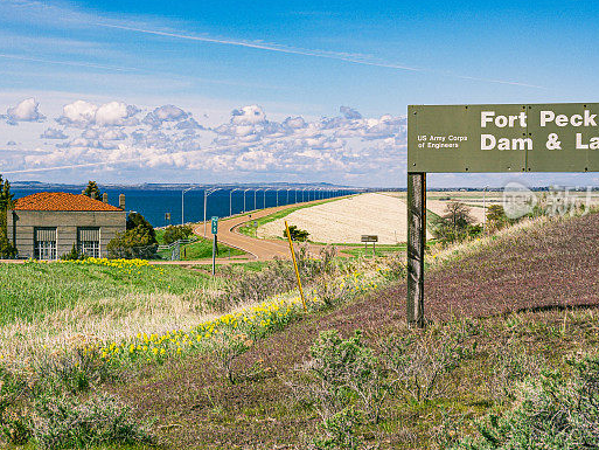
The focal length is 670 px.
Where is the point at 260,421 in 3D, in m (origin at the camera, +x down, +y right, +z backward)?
(1.90, -0.37, -6.57)

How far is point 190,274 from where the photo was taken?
103 ft

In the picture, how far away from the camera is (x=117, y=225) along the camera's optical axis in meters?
54.1

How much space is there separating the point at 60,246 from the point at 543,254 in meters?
46.5

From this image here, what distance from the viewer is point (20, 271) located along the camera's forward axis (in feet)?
80.8

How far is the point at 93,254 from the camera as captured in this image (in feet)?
178

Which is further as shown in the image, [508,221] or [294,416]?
[508,221]

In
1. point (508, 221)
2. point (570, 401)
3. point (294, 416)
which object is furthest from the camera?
point (508, 221)

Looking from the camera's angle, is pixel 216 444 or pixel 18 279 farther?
pixel 18 279

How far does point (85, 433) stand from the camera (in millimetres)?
6172

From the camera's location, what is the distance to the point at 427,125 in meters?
9.74

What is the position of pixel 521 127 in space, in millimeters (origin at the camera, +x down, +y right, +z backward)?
(-1383, 3163, -9520)

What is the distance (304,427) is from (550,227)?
14.6 meters

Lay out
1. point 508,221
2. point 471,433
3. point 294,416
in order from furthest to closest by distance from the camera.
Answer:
1. point 508,221
2. point 294,416
3. point 471,433

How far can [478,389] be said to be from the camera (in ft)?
21.9

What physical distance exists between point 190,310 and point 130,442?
1327cm

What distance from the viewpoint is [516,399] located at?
608 cm

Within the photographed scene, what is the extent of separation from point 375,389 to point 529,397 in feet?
7.80

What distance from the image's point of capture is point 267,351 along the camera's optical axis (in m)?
9.51

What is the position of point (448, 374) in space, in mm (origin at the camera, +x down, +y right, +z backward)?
(1589, 1591, -7201)

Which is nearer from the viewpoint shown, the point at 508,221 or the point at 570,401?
the point at 570,401

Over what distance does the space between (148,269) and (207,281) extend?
3738 mm

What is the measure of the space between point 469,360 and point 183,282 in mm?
20879
